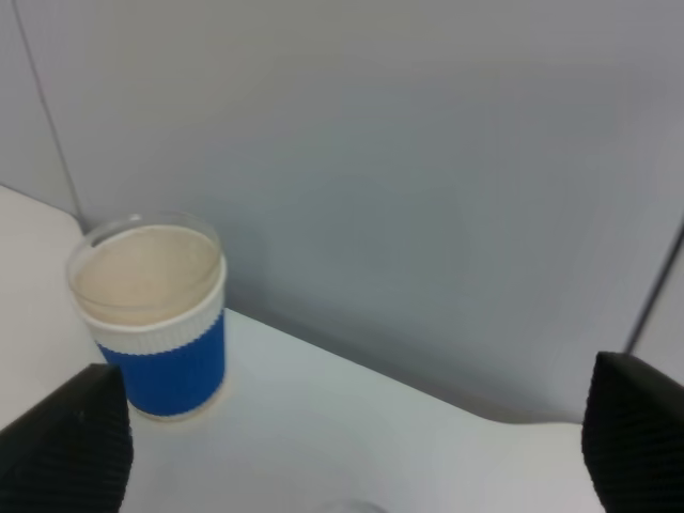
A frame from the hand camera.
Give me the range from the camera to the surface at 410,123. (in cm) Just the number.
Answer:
30.2
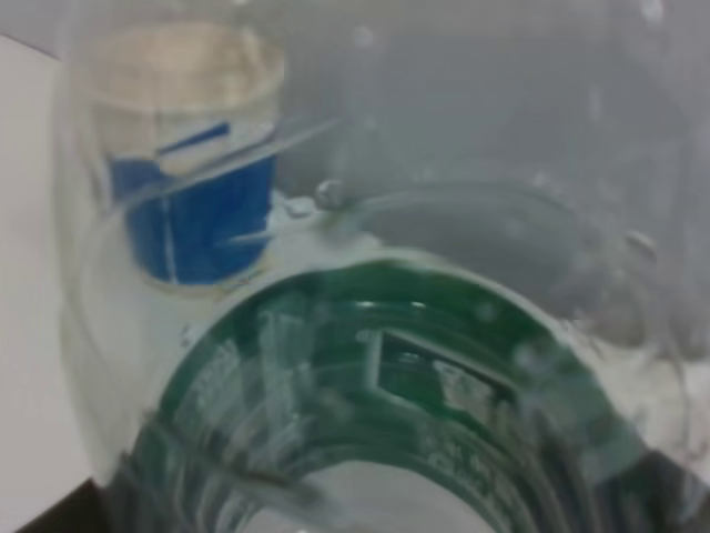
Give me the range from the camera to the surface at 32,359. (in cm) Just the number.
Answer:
24.6
